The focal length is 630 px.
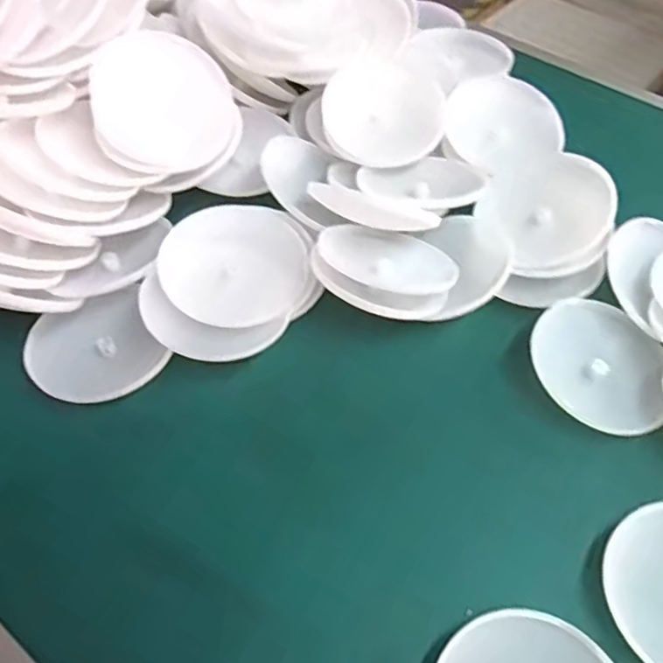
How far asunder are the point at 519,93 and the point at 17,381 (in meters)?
0.513

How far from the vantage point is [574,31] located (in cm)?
187.4

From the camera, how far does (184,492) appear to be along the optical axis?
49.5cm

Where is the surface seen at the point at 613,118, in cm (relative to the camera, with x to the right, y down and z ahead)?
(29.7, -22.4, 65.9)

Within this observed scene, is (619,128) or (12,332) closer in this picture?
(12,332)

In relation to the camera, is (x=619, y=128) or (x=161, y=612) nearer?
(x=161, y=612)

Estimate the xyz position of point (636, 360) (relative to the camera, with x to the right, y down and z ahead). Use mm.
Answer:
(233, 22, 480)

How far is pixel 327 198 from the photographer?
521 millimetres

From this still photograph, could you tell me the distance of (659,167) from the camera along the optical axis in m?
0.656

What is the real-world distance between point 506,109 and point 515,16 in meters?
1.592

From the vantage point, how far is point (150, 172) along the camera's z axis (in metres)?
0.525

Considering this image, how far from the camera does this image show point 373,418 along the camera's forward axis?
537 mm

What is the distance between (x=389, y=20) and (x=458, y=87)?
10.0 cm

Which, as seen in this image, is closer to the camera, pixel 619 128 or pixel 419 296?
pixel 419 296

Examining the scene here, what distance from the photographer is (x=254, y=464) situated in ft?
1.701

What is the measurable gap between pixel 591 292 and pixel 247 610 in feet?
1.241

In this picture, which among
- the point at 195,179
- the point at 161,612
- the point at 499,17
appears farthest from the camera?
the point at 499,17

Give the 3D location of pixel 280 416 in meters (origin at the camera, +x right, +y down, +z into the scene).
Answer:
(-0.043, 0.071, 0.524)

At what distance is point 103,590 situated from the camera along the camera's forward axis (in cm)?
45.8

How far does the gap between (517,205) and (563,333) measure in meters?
0.132

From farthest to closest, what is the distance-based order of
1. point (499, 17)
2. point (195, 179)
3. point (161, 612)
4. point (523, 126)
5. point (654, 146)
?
point (499, 17)
point (654, 146)
point (523, 126)
point (195, 179)
point (161, 612)

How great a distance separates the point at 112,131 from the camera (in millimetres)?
515

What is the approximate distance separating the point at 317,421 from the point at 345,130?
10.71 inches
